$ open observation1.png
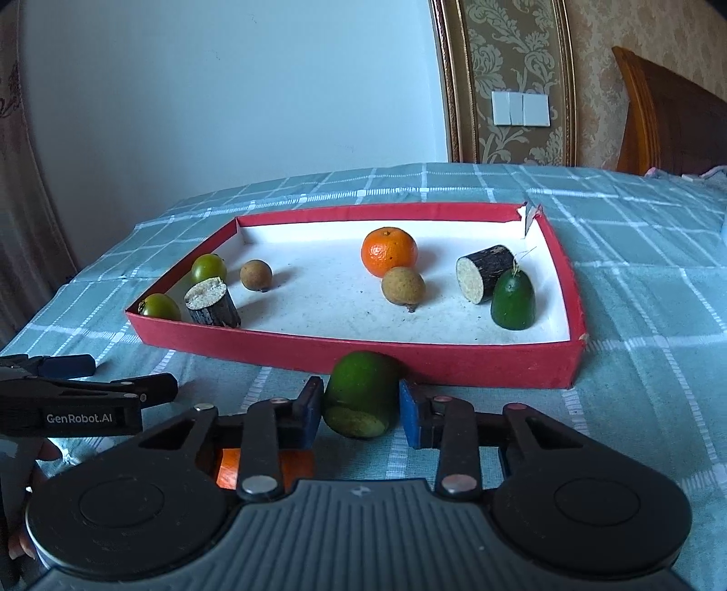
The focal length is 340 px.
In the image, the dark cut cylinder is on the right.
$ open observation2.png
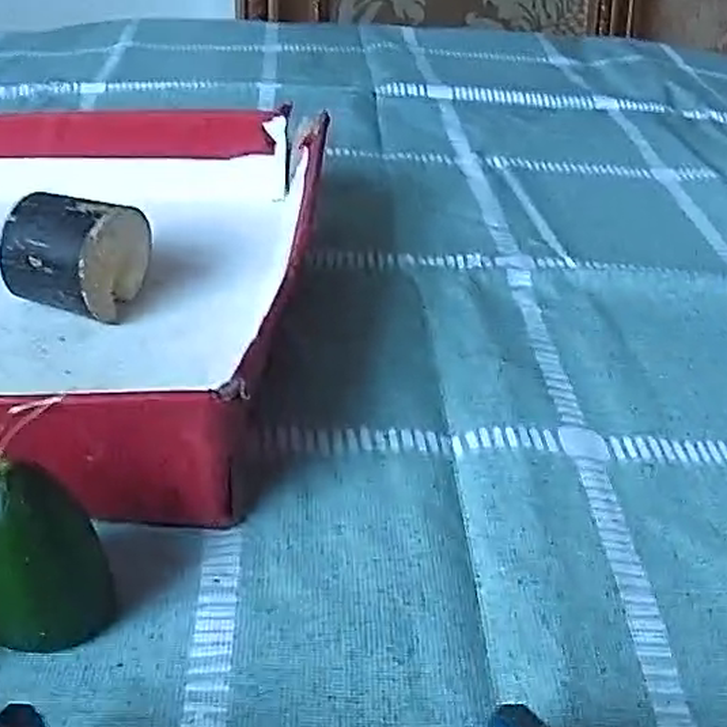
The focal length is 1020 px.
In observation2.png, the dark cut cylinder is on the left.
